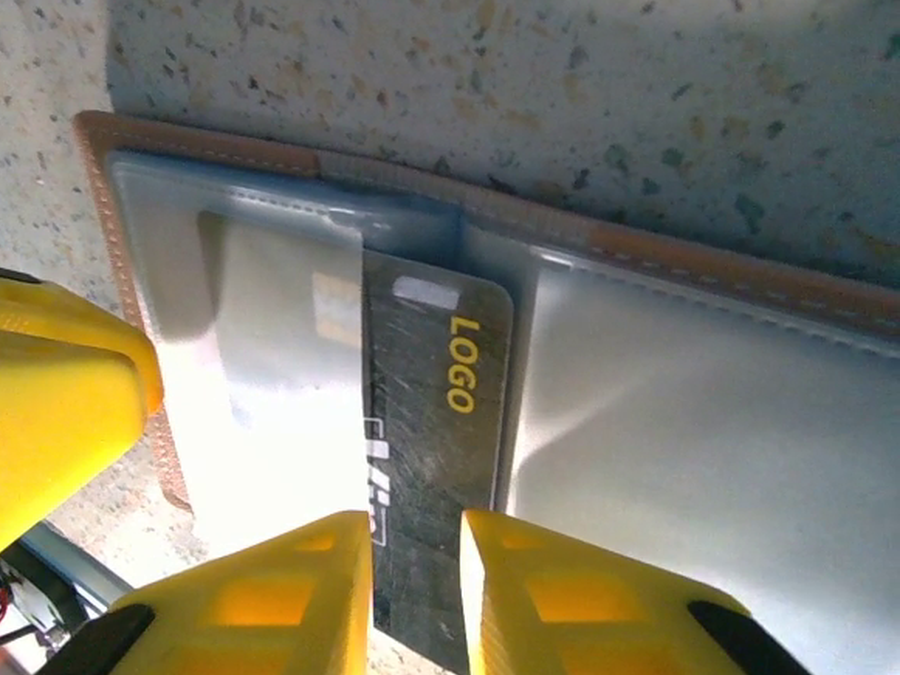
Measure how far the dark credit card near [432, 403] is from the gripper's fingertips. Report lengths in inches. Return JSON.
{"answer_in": 0.9}
